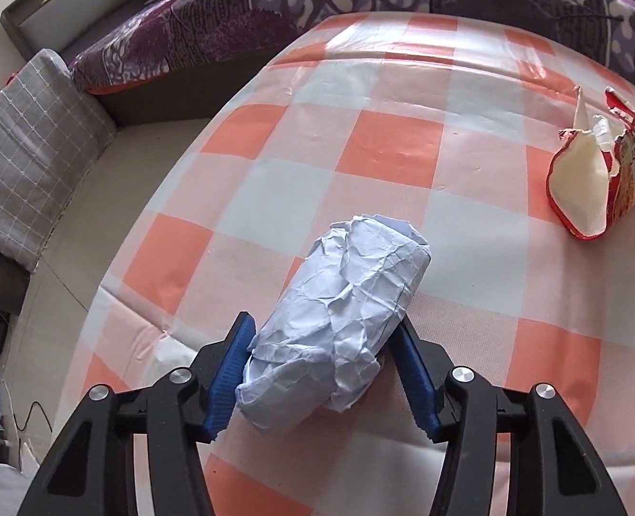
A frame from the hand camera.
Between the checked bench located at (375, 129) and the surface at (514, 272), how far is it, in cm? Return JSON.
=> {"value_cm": 12}
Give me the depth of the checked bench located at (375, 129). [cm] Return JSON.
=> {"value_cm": 17}
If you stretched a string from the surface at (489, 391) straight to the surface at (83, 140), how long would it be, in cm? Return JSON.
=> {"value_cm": 123}
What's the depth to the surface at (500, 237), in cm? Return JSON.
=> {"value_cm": 13}
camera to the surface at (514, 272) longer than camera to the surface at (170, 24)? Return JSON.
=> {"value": false}
